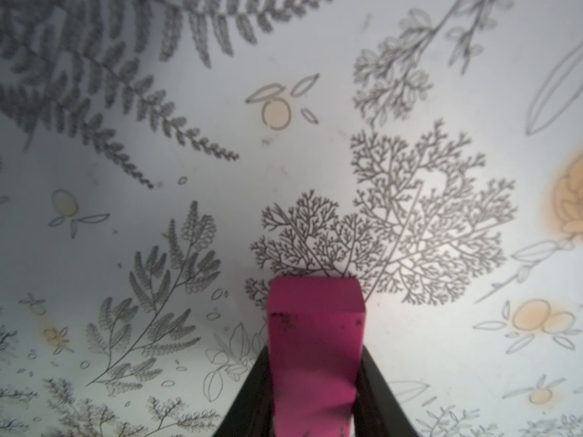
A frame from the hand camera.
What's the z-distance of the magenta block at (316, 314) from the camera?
about 7.2 cm
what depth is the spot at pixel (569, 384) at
about 8.5 cm
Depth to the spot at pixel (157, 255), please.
about 8.7 cm
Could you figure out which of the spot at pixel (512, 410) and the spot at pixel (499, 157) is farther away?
the spot at pixel (512, 410)
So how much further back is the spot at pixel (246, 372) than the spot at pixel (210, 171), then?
about 3.3 cm
